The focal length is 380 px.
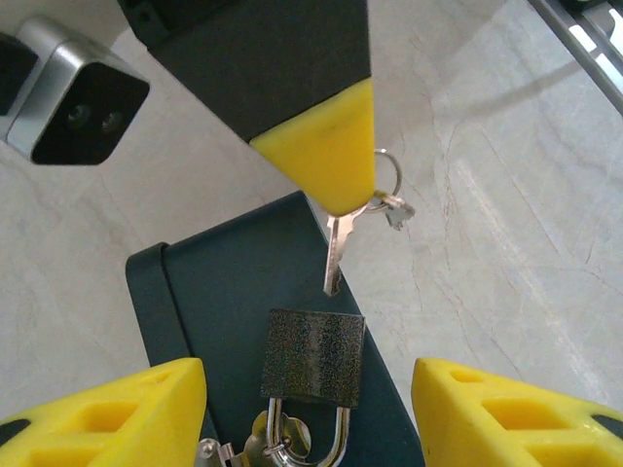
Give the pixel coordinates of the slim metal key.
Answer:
[336,255]

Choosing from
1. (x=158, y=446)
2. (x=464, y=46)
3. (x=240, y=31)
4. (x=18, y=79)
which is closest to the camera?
(x=158, y=446)

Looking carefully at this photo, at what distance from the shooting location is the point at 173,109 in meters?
0.32

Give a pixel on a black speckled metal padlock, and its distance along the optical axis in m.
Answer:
(313, 355), 0.121 m

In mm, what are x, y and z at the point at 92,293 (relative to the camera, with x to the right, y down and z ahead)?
(-158, 43, 282)

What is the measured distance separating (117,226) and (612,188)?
14.13 inches

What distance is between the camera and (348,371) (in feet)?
0.39

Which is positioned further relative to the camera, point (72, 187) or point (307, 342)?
point (72, 187)

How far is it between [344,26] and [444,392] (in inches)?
3.27

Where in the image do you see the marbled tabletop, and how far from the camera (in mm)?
(506,195), 266 mm

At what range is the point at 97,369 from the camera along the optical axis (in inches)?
10.45

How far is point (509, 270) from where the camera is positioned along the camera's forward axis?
0.25 metres

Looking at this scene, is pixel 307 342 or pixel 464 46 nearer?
pixel 307 342

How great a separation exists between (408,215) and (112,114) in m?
0.11

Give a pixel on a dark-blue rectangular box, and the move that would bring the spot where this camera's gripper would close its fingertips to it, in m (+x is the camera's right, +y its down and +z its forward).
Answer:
(225, 293), offset (-0.030, -0.014, 0.046)

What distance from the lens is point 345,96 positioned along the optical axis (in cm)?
9.4

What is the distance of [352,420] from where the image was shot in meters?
0.12

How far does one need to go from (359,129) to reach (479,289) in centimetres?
19.2

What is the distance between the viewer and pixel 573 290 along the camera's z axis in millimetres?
244

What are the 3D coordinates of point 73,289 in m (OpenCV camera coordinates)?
(-0.174, 0.041, 0.284)

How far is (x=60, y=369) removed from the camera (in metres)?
0.27
